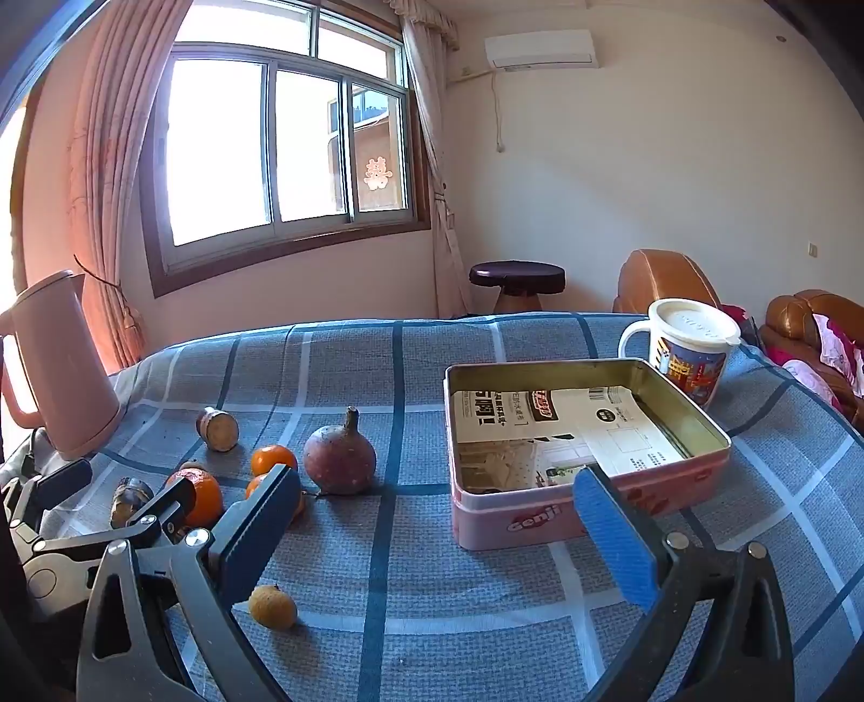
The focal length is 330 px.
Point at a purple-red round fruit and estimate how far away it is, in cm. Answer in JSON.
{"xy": [337, 454], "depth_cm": 20.4}
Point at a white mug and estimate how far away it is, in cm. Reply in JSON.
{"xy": [694, 337], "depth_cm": 21.4}
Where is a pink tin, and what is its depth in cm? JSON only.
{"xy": [538, 515], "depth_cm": 16.0}
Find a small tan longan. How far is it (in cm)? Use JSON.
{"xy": [271, 608], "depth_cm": 11.8}
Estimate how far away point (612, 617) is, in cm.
11.8
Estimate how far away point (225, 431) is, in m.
0.263
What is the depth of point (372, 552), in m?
0.175
